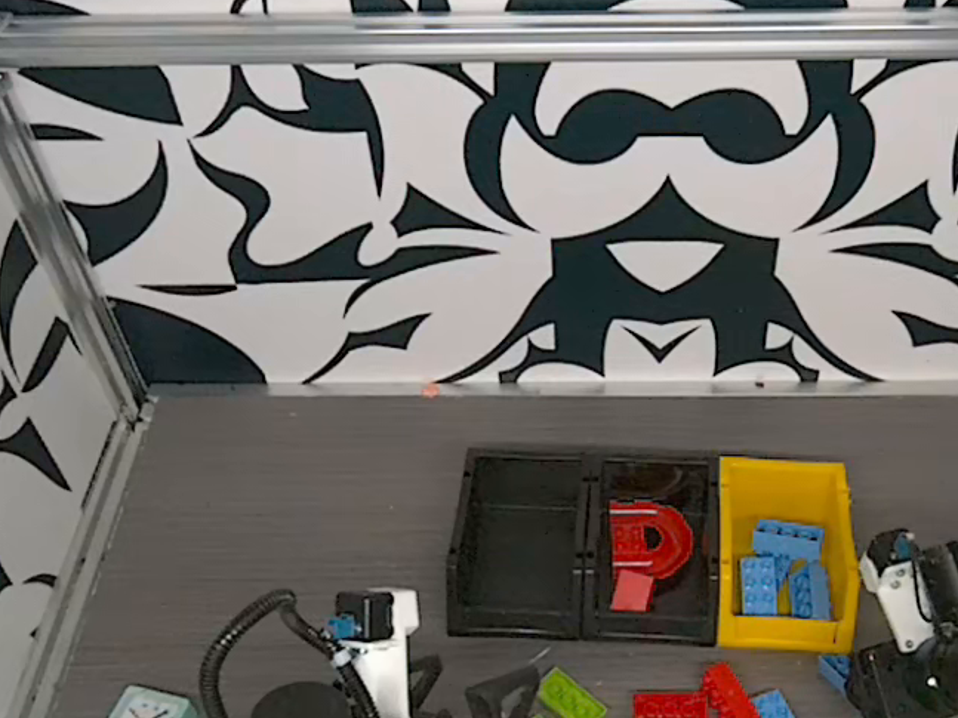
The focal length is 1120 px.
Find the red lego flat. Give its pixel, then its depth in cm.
(656, 712), 97.9 cm
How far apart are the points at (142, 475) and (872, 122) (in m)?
0.831
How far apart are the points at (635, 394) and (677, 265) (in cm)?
16.8
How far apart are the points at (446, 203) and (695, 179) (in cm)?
24.7
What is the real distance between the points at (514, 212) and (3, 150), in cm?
46.8
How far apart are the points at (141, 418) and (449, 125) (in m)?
0.498
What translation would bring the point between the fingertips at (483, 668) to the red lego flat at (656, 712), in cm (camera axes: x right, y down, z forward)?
13.5, 5.9, 14.6
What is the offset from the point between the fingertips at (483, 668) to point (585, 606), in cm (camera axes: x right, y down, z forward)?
7.2, -3.2, 16.7
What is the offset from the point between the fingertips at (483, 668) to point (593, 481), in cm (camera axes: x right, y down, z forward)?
7.8, -14.4, 22.6
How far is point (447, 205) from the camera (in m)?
1.116
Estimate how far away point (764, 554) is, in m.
1.051
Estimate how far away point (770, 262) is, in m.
1.171
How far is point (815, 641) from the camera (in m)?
1.008
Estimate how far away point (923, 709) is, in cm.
84.7
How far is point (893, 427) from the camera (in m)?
1.247
